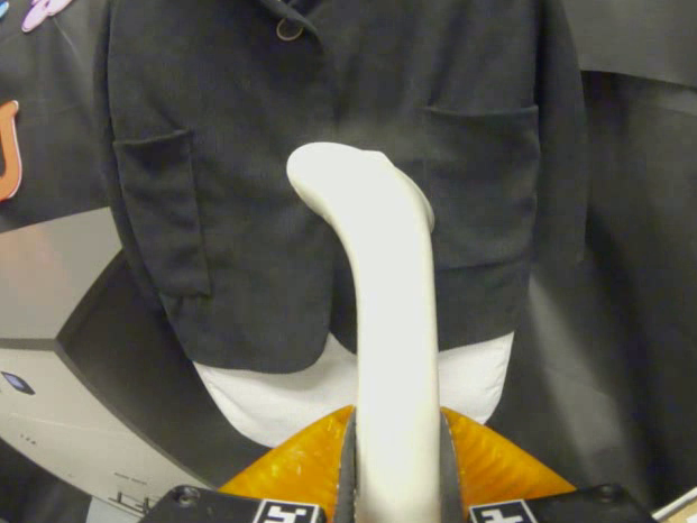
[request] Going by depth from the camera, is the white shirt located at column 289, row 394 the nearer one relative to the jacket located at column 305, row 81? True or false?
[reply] False
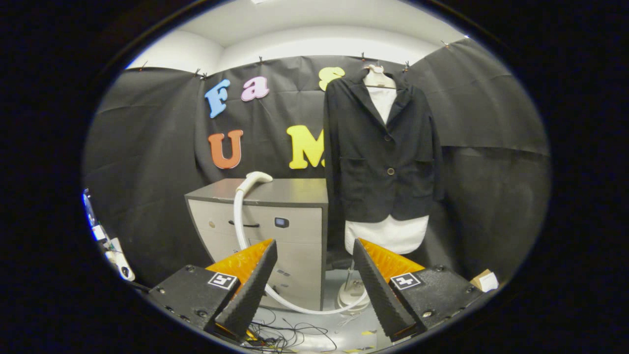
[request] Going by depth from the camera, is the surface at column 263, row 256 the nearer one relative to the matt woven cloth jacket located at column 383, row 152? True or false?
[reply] True
